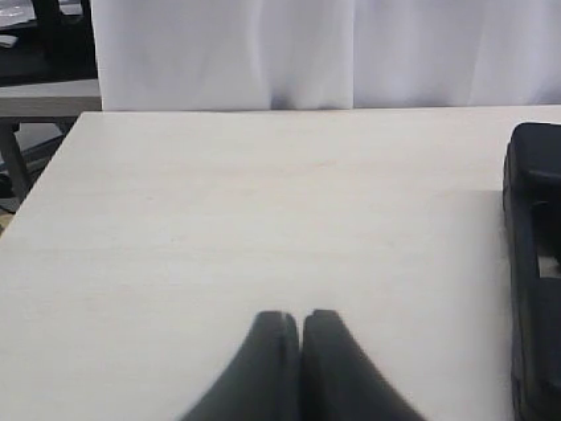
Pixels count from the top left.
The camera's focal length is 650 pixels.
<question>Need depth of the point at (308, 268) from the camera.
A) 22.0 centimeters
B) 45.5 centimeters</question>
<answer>B)</answer>
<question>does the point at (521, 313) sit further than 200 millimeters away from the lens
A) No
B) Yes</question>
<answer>B)</answer>
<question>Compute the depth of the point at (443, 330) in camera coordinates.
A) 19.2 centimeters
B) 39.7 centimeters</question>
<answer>B)</answer>
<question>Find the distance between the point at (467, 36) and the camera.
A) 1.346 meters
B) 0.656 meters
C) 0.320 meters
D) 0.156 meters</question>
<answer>B)</answer>
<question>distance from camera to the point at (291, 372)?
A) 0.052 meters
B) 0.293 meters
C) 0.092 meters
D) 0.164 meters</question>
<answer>C)</answer>
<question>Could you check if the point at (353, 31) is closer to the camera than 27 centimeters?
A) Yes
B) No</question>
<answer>B)</answer>
